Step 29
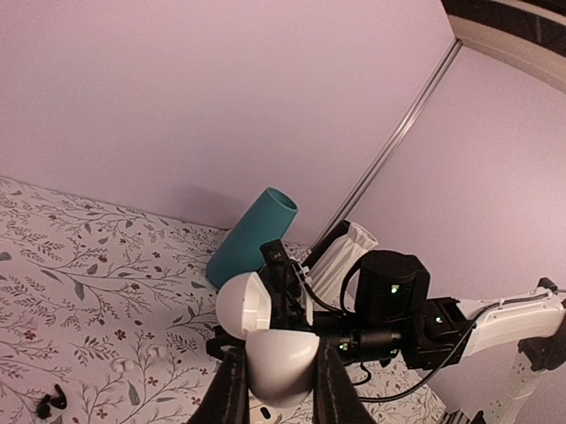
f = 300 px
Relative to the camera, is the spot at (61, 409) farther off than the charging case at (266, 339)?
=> yes
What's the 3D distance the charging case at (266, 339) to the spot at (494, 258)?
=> They're about 83.8 cm apart.
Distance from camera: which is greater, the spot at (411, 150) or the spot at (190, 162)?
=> The spot at (411, 150), by depth.
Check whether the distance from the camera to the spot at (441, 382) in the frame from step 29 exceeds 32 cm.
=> yes
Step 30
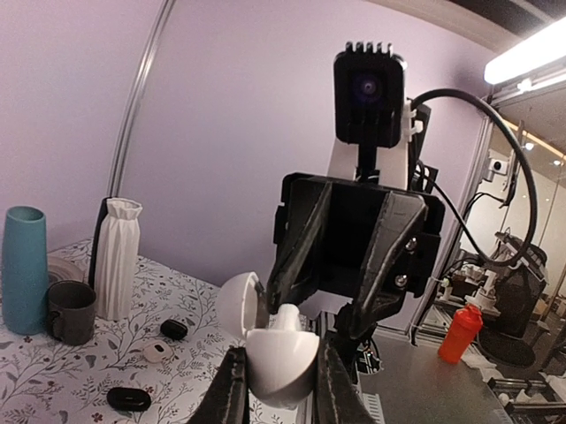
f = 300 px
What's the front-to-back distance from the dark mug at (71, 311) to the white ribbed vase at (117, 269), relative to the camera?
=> Close to 11.6 cm.
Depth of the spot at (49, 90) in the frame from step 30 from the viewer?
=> Its depth is about 50.9 cm.
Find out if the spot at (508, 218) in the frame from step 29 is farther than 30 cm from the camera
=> yes
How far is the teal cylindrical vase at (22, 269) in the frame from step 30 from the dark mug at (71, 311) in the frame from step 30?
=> ~10.3 cm
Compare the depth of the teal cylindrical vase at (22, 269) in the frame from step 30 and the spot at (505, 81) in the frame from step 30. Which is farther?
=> I think the spot at (505, 81) in the frame from step 30.
